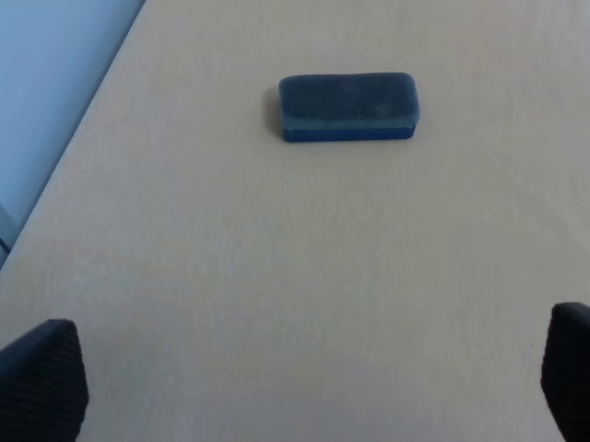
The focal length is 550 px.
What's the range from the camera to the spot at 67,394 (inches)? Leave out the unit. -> 4.4
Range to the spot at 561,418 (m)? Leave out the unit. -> 0.115
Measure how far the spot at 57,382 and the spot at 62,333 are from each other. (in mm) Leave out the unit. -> 9
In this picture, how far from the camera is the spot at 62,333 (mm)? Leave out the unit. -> 110
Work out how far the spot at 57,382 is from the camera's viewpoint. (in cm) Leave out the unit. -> 10.7
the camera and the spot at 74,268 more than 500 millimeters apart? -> No.
